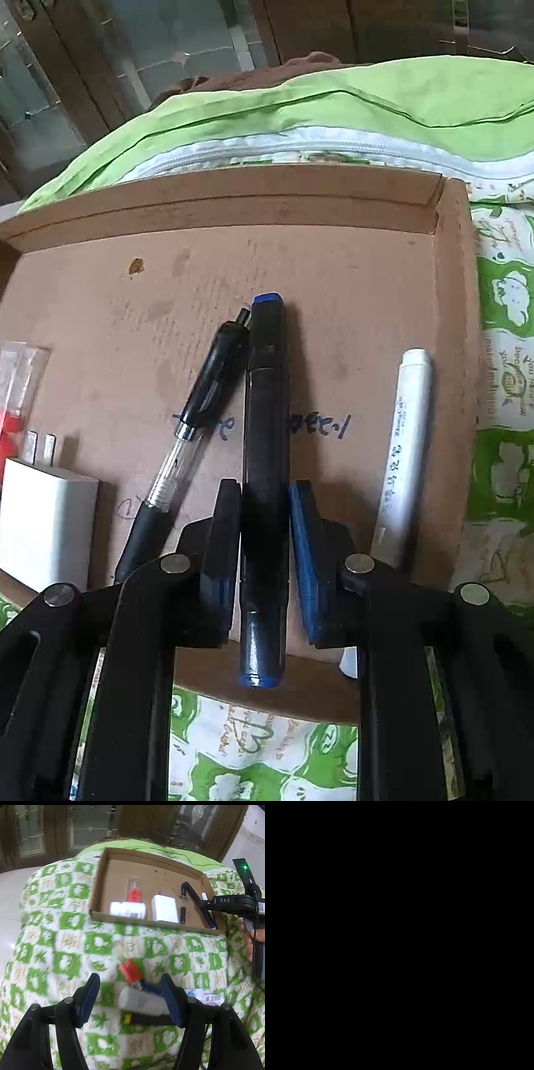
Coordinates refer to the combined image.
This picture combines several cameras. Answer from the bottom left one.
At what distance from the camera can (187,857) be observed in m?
0.36

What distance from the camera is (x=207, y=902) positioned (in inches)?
8.90

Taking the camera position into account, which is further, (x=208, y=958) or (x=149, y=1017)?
(x=208, y=958)

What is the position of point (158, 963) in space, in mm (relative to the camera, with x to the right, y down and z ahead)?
(42, 42, 195)

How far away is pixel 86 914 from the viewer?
203mm

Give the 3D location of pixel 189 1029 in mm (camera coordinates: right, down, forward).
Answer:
(30, 48, 48)

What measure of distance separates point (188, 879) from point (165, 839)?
815 mm

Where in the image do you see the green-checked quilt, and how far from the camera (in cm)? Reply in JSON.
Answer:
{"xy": [82, 948], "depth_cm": 17.5}

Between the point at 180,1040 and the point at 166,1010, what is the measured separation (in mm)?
70

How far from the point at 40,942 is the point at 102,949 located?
0.10 m

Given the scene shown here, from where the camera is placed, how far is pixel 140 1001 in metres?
0.14

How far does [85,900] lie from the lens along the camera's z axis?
217 millimetres

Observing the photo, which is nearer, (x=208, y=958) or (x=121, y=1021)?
(x=121, y=1021)

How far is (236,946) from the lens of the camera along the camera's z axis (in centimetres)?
22.5

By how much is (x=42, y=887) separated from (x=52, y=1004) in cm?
25.3

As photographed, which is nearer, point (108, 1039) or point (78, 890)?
point (108, 1039)

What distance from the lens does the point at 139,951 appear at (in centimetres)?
19.5

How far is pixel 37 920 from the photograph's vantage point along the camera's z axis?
0.18m
